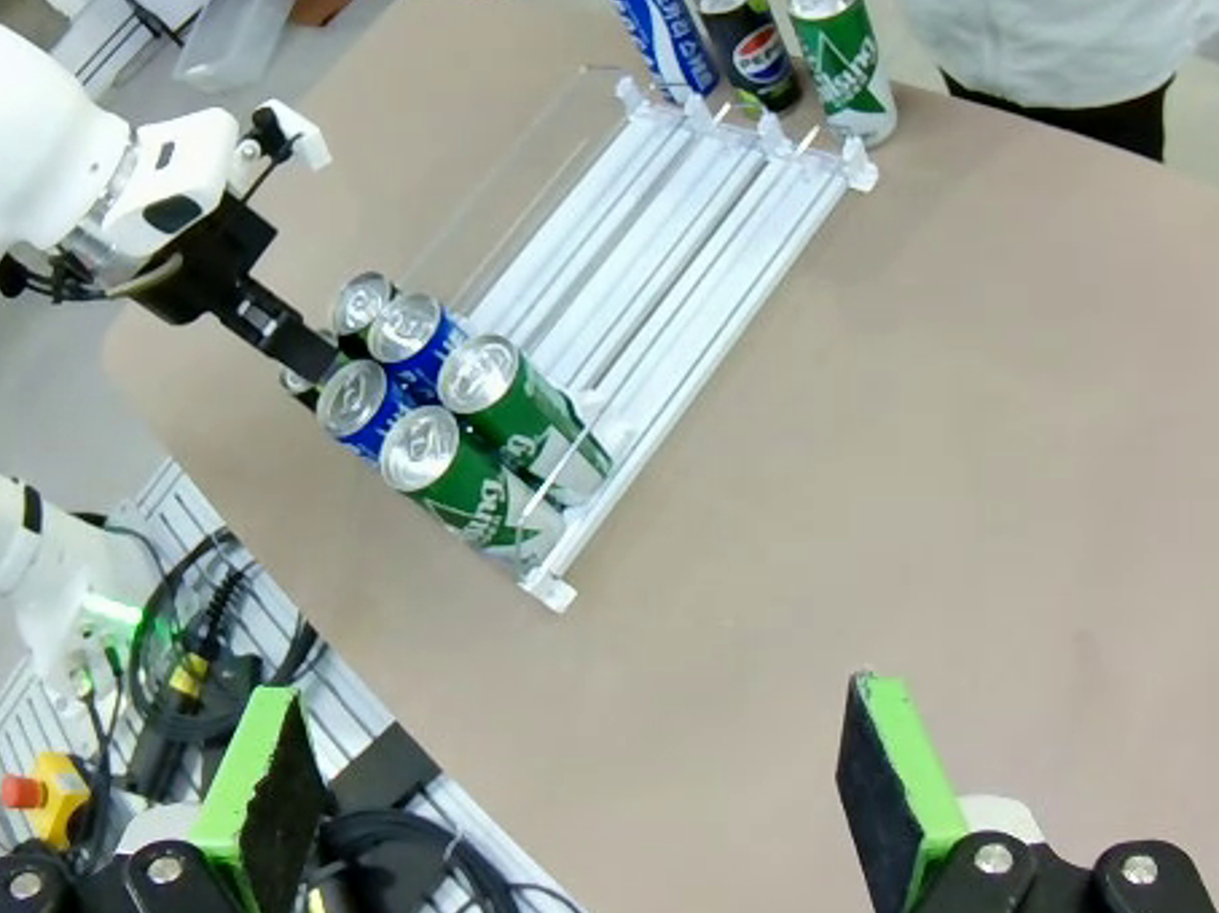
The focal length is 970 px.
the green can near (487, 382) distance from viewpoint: 53.1 cm.
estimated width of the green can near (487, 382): 4.9 cm.
